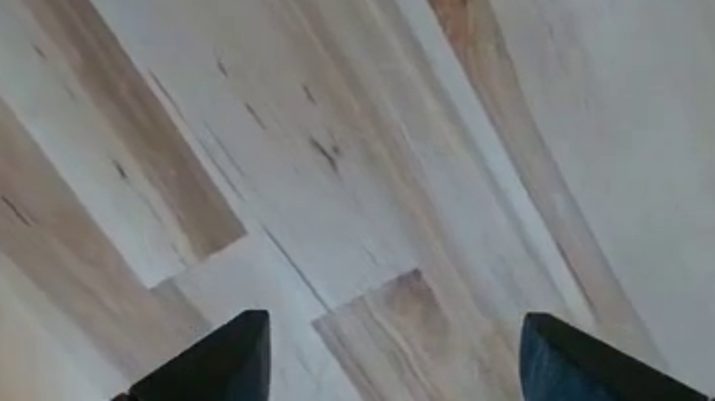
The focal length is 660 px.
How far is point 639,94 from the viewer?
0.211m

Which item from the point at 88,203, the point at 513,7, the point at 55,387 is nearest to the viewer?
the point at 513,7

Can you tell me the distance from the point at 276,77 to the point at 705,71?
135 millimetres

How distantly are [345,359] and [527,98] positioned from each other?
0.113 metres

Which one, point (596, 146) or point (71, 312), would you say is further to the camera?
point (71, 312)

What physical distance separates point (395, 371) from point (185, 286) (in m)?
0.084

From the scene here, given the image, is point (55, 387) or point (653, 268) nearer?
point (653, 268)

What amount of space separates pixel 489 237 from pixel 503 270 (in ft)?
0.044

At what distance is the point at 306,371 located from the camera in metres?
0.245

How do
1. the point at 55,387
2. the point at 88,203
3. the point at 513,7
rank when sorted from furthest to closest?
the point at 55,387, the point at 88,203, the point at 513,7

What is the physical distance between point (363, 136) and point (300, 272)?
54 millimetres

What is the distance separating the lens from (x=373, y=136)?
8.55 inches

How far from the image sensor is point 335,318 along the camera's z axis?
0.237 m

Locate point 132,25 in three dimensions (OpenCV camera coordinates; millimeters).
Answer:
(-71, -55, 209)

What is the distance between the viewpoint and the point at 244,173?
0.222 meters

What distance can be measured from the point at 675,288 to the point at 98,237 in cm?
20.5

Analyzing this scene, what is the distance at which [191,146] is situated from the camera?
22.0 cm

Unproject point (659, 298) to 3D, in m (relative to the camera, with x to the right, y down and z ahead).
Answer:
(0.107, 0.035, 0.231)

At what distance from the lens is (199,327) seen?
24.0 cm

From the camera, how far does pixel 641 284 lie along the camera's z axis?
0.230 meters

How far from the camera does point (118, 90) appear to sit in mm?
215

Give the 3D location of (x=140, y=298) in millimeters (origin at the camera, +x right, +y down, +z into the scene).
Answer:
(-80, 36, 238)

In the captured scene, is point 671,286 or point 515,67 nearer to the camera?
point 515,67
